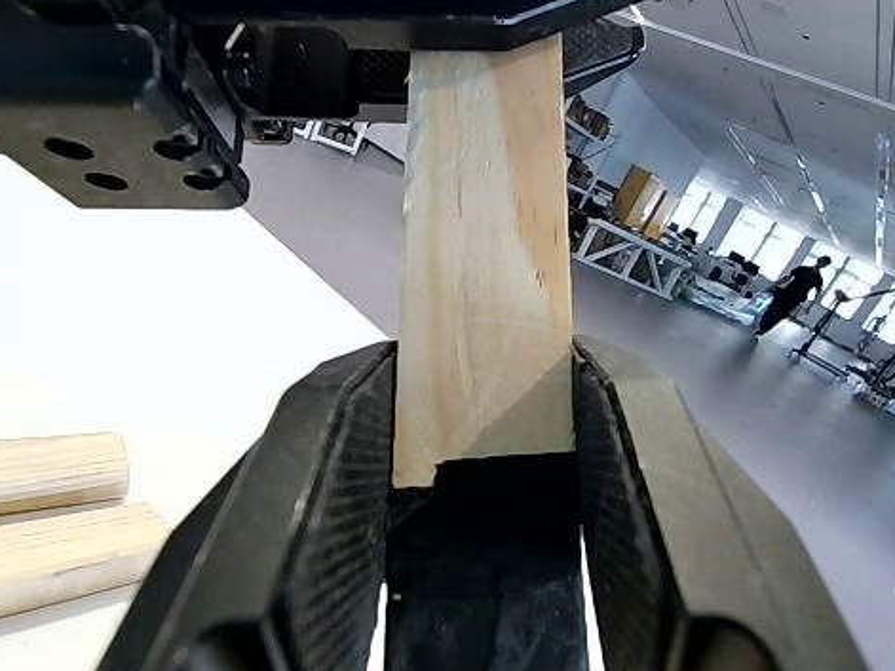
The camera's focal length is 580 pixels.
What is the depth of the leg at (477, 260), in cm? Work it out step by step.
True size ≈ 2.9 cm
Endpoints: (403, 260), (569, 260)
Size in pixels = 569 - 403 = 166 px
Distance from the camera = focal length * true size / size in pixels = 580 * 2.9 / 166 = 10.1 cm
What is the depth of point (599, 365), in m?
0.08
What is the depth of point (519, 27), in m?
0.10
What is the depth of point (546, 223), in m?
0.10
